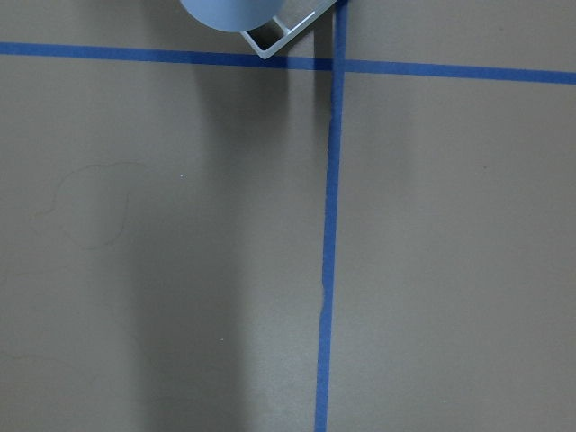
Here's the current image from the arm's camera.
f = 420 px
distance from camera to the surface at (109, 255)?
34.6 cm

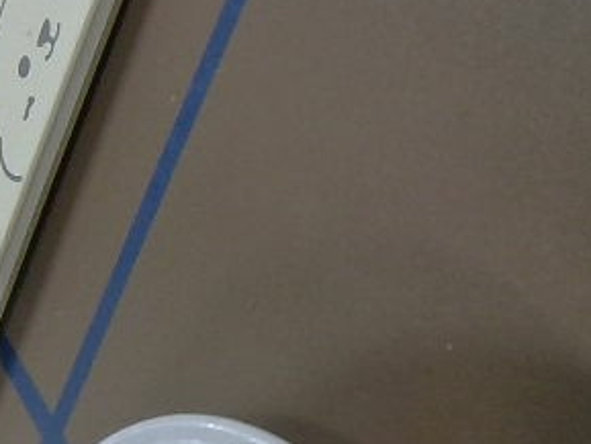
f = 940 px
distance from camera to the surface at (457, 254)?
21.8 cm

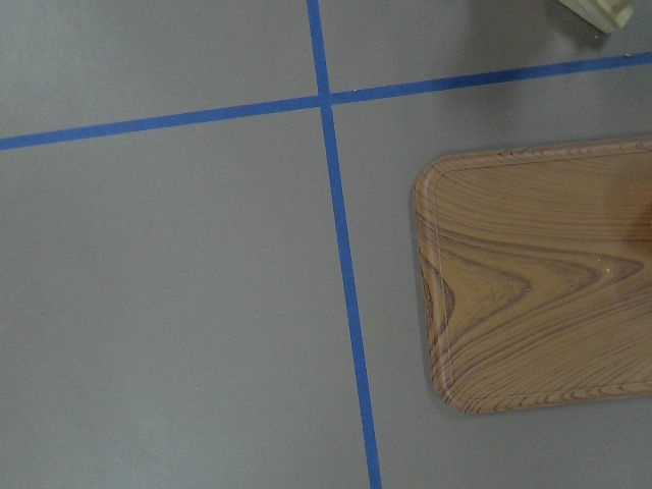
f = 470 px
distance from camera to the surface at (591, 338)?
39.4 cm

